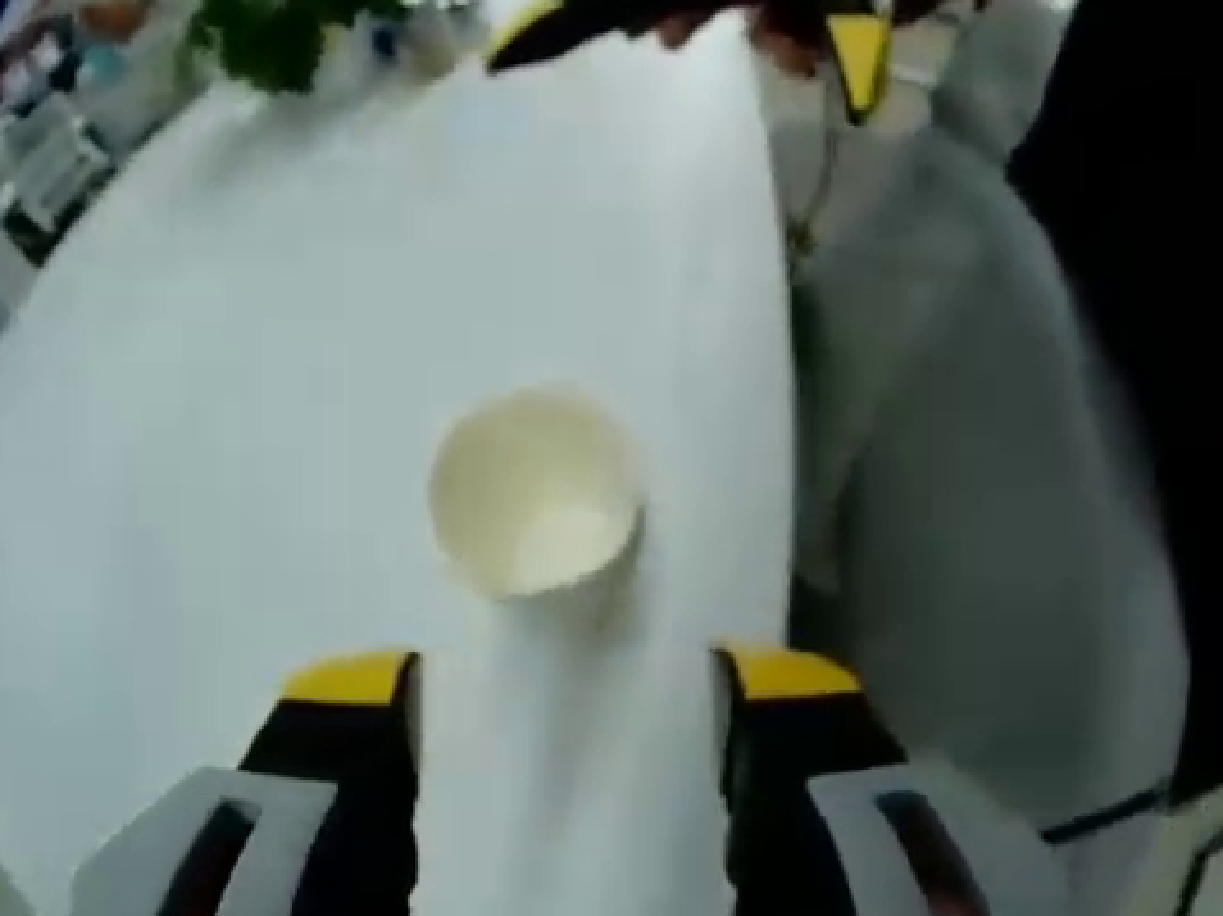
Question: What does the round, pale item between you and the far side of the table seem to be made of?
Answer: Probably paper or plastic.

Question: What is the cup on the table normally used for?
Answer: It is normally used for holding drinks.

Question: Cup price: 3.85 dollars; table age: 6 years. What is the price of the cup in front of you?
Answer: The cup's price is 3.85 dollars.

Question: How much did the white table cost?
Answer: I can't tell its price from the photo.

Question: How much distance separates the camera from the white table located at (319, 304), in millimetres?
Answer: ~416 millimetres

